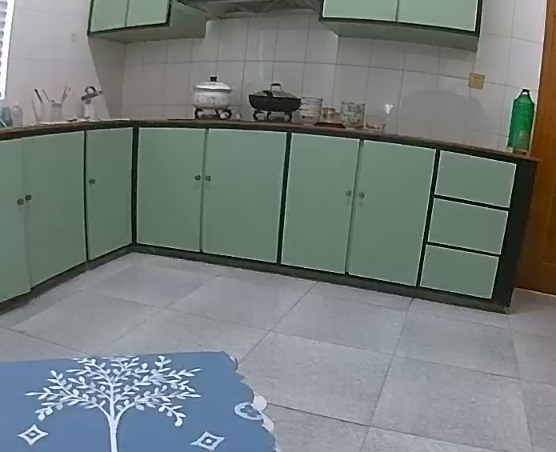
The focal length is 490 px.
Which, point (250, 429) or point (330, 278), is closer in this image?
point (250, 429)

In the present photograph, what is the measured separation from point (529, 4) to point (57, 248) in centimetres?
275.1

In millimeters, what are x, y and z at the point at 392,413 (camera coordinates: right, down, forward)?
(331, 544, 1328)

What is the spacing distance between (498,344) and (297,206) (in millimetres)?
1155

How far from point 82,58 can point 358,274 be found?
7.040 feet

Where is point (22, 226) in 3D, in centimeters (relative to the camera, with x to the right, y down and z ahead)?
(-112.9, -4.3, 196.4)

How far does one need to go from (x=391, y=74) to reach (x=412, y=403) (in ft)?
6.215

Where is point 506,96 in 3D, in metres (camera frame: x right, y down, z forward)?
(1.212, -0.758, 2.420)

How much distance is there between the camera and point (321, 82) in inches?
109.15

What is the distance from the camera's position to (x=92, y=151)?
237.0cm

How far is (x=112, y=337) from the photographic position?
5.670ft

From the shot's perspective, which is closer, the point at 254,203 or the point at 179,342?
the point at 179,342

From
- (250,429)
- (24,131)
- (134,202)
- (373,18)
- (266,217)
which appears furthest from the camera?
(134,202)

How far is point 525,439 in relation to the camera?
46.32 inches

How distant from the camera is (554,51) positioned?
2276mm

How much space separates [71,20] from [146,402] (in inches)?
112.20

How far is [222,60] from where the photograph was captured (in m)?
2.962

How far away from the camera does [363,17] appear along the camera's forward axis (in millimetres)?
2232

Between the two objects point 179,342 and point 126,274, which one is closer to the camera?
point 179,342

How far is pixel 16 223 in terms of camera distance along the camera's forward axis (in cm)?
193.0

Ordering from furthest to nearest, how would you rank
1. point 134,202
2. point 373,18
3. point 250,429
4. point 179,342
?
point 134,202, point 373,18, point 179,342, point 250,429

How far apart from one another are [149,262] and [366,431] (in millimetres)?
1732

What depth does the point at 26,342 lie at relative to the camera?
1.636 m
